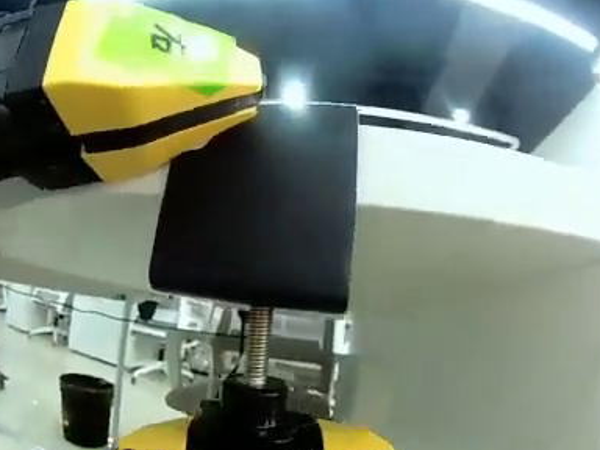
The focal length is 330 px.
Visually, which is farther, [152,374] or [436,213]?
[152,374]

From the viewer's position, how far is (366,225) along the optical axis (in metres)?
0.094

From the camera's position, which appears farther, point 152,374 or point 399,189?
point 152,374

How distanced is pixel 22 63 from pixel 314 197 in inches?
2.72

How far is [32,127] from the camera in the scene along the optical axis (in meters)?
0.048

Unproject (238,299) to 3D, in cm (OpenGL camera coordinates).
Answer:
(-1.4, -1.7, -7.2)

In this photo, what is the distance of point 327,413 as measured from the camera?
865 millimetres

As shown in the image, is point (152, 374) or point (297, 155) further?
point (152, 374)

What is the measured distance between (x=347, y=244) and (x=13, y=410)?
5.779ft

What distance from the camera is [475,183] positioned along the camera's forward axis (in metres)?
0.081

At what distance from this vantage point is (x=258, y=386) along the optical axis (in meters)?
0.085

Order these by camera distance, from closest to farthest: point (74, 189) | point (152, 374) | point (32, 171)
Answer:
point (32, 171) → point (74, 189) → point (152, 374)

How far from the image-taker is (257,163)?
0.259 ft

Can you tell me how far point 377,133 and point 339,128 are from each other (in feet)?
0.037

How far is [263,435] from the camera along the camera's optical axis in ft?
0.263

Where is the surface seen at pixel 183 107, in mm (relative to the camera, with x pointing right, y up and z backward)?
(-24, 26, -65)

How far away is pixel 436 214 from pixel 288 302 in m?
0.045

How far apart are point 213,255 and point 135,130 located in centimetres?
3.4

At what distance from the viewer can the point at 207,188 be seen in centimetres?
7.9

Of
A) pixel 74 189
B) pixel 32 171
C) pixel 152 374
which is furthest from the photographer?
pixel 152 374

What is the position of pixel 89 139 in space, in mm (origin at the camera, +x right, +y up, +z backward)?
(-46, 21, -62)

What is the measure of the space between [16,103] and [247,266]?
0.060 metres

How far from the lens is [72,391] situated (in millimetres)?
916
